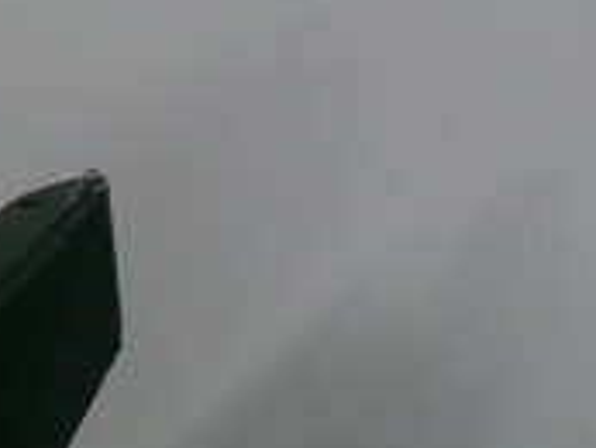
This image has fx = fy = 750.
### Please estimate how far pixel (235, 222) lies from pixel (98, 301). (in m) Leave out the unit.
0.070

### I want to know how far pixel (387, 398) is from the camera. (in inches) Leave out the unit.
5.5

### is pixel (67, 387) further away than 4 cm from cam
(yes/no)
Yes

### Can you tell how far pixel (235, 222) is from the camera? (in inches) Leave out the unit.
6.3

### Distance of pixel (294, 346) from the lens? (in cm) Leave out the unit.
14.6

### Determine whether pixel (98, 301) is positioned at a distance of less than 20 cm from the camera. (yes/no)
Yes

